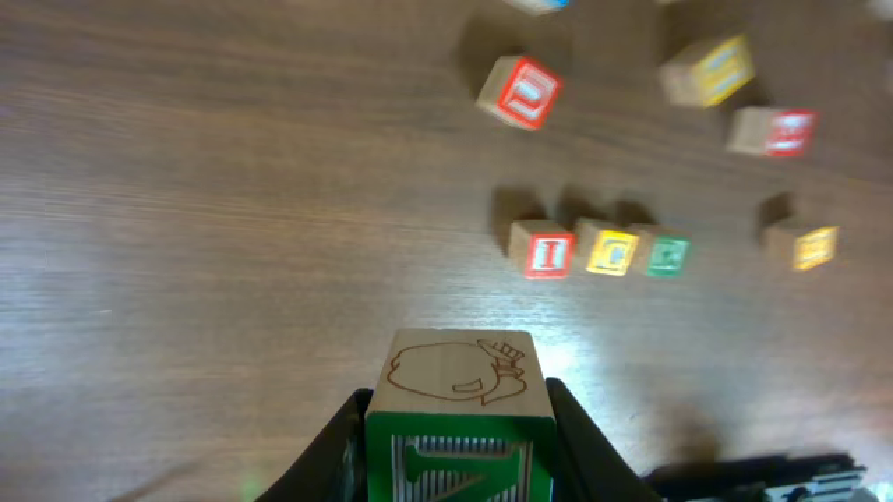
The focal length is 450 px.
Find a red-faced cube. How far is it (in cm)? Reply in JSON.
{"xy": [540, 241], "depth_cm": 28.1}
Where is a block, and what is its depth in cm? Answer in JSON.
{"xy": [461, 419], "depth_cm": 7.4}
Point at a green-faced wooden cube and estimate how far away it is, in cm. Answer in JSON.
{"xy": [664, 246], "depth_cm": 31.0}
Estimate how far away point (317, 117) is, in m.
0.25
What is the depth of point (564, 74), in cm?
27.6
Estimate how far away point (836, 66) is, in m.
0.33
